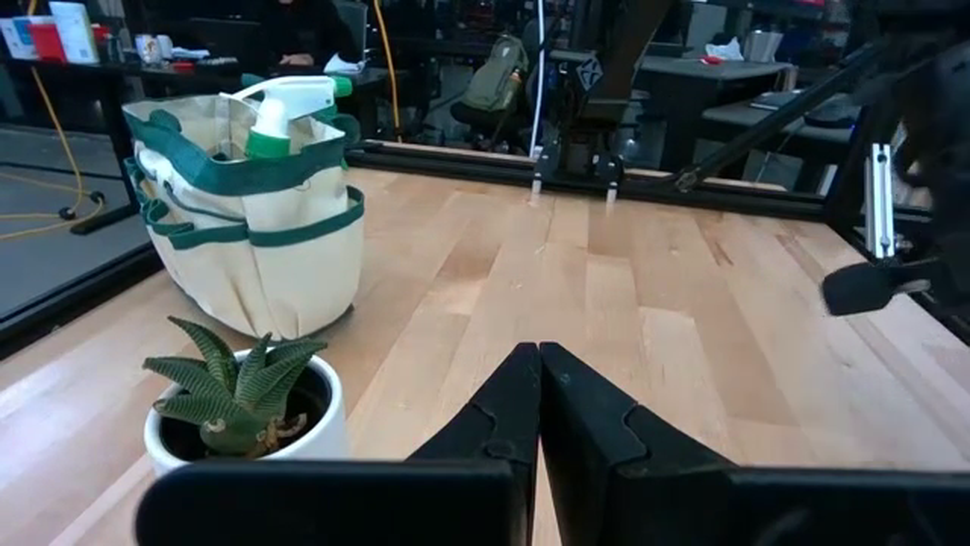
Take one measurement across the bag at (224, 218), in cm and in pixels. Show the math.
Actual size ~ 12.7 cm
Edge pixels: (146, 223), (362, 210)
Size in the image = sqrt((362 - 146)**2 + (223 - 210)**2) = 216 px
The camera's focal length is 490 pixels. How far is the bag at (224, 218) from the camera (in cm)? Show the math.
Depth = focal length * actual size / size in the image = 490 * 12.7 / 216 = 28.8 cm
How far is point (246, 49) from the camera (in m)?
2.279
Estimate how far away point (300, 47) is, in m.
2.436
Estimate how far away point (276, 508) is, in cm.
3.6
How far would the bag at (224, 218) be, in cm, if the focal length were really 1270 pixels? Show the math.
Depth = focal length * actual size / size in the image = 1270 * 12.7 / 216 = 74.7 cm
